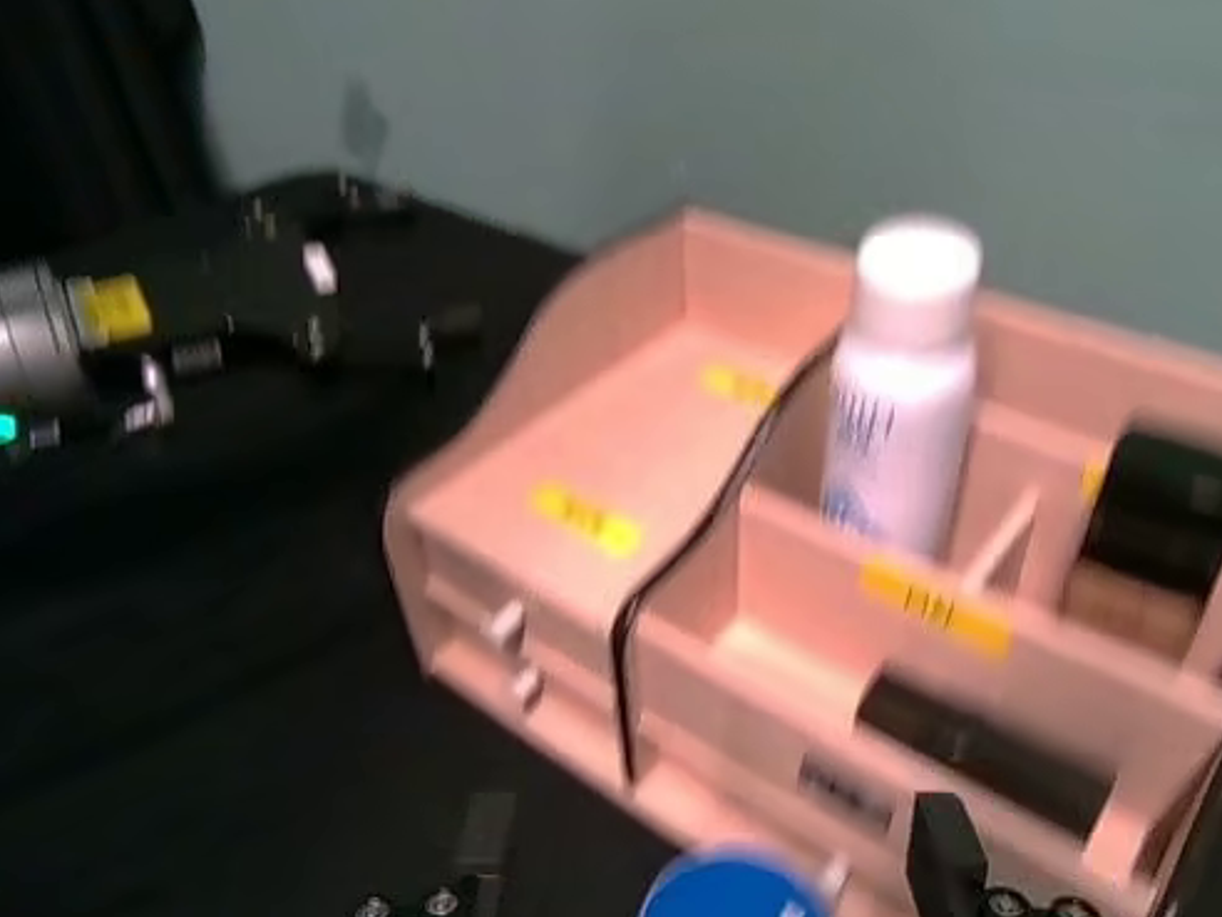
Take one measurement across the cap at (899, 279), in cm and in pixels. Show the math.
Actual span: about 3.2 cm
Edge pixels: (857, 275), (973, 288)
Apparent span = sqrt((973 - 857)^2 + (288 - 275)^2) = 117 px
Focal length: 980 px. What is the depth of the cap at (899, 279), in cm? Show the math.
Distance = focal length * actual span / apparent span = 980 * 3.2 / 117 = 26.8 cm
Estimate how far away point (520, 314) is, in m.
0.65
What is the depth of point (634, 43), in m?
0.60
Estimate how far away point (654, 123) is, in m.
0.62
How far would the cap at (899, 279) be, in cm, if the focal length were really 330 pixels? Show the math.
Distance = focal length * actual span / apparent span = 330 * 3.2 / 117 = 9.0 cm
